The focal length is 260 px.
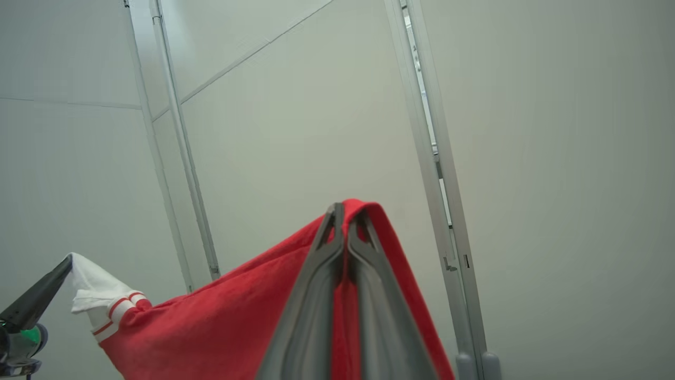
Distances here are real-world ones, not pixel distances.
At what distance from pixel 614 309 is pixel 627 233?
0.418 feet

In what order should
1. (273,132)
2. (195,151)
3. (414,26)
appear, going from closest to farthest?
(414,26) → (273,132) → (195,151)

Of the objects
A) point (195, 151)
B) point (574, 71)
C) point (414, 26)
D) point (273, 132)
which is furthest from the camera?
point (195, 151)

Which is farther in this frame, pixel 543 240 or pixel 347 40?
pixel 347 40

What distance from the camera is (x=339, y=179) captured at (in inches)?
23.99

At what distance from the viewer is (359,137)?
56.7 centimetres

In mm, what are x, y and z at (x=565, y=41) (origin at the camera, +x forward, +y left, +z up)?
(368, -336, 216)

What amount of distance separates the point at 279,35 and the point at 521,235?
2.219 ft

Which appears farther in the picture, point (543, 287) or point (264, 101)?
point (264, 101)

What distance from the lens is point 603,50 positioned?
34.7cm

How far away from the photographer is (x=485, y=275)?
0.495 meters

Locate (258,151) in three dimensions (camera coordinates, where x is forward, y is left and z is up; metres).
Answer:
(0.734, 0.225, 0.101)

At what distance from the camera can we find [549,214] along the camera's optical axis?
42.2 cm

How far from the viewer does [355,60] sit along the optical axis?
0.542m

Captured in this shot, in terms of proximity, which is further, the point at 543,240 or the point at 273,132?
the point at 273,132

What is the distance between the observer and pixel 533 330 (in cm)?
46.2

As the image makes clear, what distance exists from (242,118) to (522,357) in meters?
0.861

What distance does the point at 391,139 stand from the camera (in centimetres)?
53.2

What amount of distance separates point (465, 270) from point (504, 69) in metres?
0.372

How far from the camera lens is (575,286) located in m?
0.415

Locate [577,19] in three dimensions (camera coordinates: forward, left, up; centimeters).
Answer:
(35.2, -34.4, 24.0)

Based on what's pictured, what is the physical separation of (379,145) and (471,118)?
6.92 inches

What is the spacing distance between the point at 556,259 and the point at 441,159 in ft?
0.834
